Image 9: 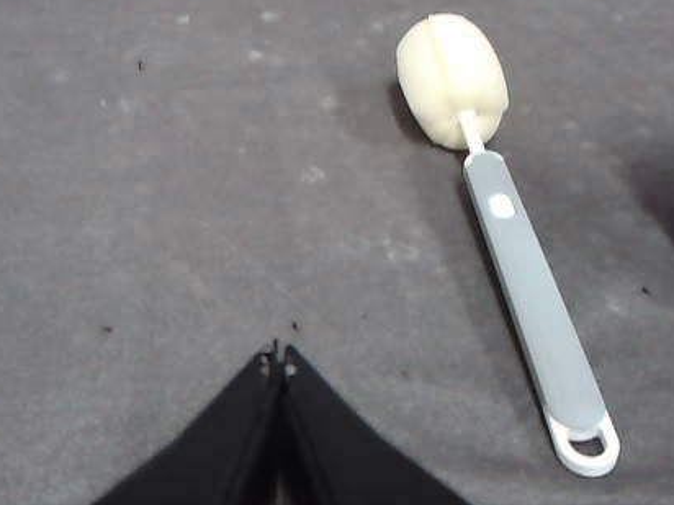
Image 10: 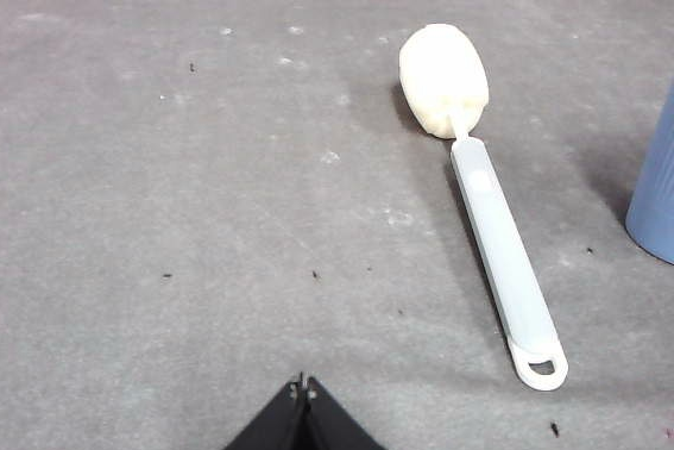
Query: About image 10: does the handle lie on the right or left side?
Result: right
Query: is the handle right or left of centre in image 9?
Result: right
